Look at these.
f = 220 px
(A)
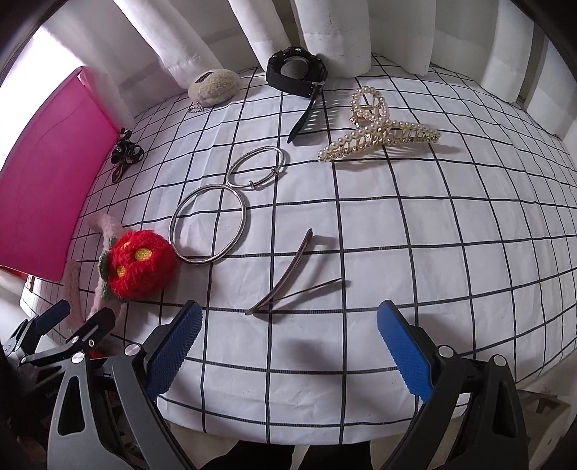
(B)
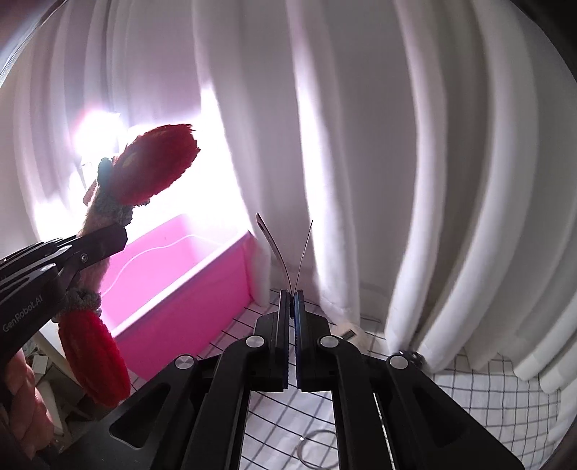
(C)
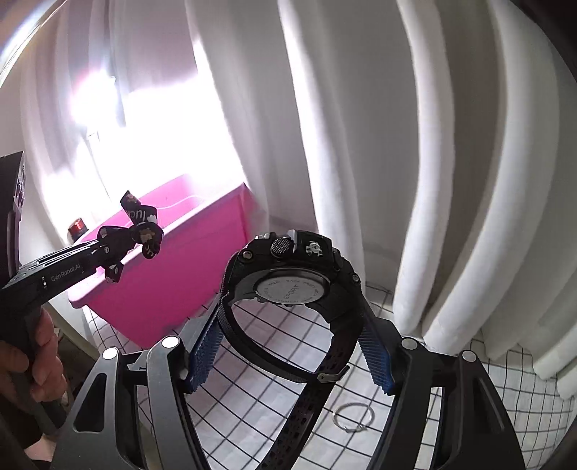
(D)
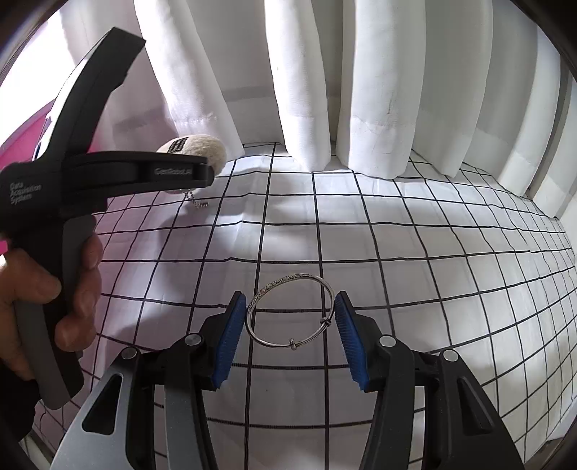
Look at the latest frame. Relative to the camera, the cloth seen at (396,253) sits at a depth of 17.1 cm.
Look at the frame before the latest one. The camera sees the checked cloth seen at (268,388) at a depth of 27.3 cm.
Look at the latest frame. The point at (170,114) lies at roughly 22.0 cm from the camera.
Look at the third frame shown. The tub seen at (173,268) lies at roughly 31.1 cm from the camera.
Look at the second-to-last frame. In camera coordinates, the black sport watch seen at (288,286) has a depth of 10.4 cm.
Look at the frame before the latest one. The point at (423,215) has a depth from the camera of 19.1 cm.
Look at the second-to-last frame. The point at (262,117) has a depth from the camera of 30.2 cm.
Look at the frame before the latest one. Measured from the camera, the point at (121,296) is 24.4 cm away.
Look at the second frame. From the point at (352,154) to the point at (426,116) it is 12.1 cm.
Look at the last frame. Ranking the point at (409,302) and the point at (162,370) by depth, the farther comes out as the point at (409,302).
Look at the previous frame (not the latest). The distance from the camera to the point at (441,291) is 26.5 cm.
